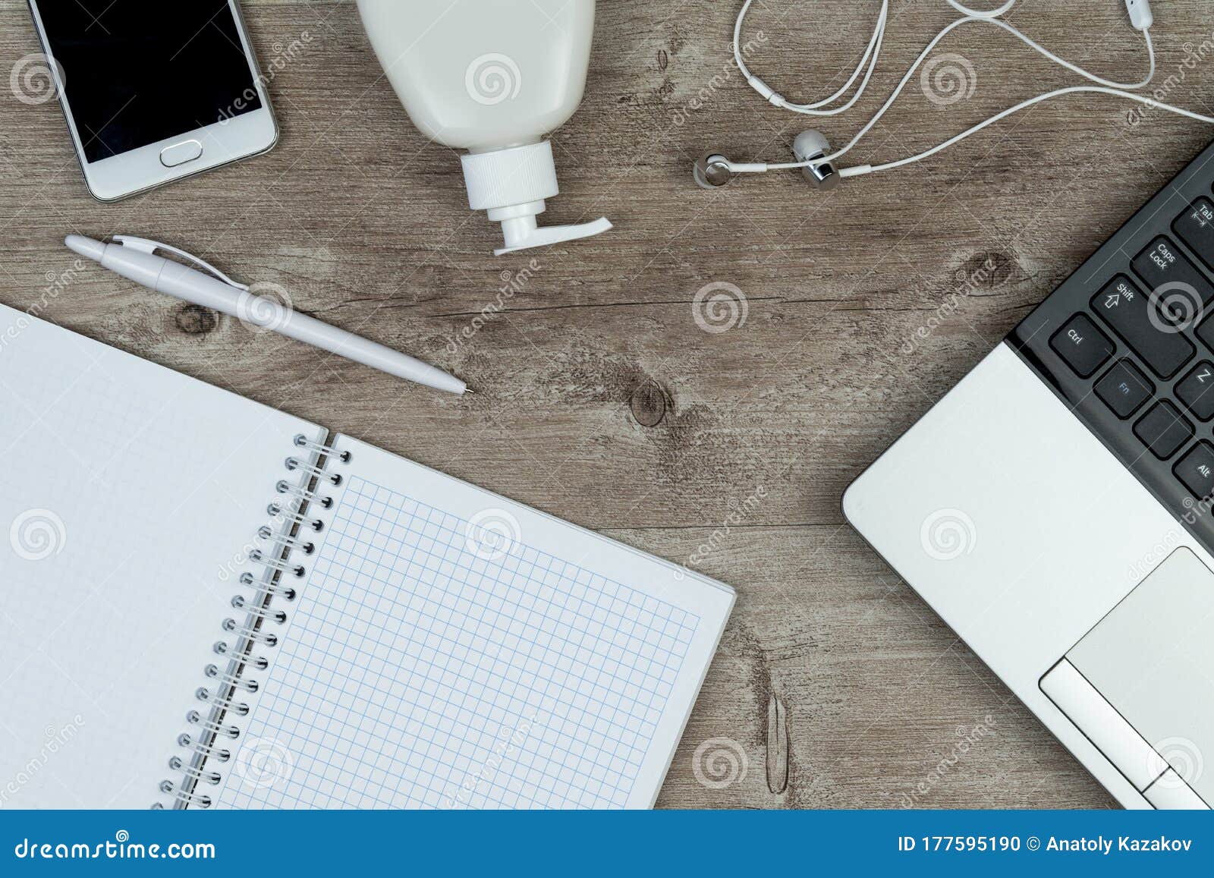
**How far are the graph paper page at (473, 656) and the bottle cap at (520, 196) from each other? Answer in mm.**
Approximately 157 millimeters.

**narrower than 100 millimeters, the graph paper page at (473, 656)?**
No.

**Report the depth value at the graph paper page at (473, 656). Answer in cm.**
Approximately 36.3 centimeters.

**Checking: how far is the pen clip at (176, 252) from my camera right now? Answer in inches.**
Approximately 13.9 inches.

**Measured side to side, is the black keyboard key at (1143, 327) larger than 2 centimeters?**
Yes.

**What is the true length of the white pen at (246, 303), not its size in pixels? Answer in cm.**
Approximately 14.2 centimeters.

